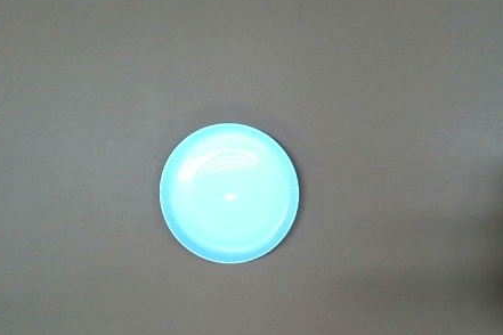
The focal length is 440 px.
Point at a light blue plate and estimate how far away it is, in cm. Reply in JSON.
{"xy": [229, 185], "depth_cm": 59.6}
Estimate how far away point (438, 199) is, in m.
0.59
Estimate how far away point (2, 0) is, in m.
0.59
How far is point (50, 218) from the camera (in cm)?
61.5
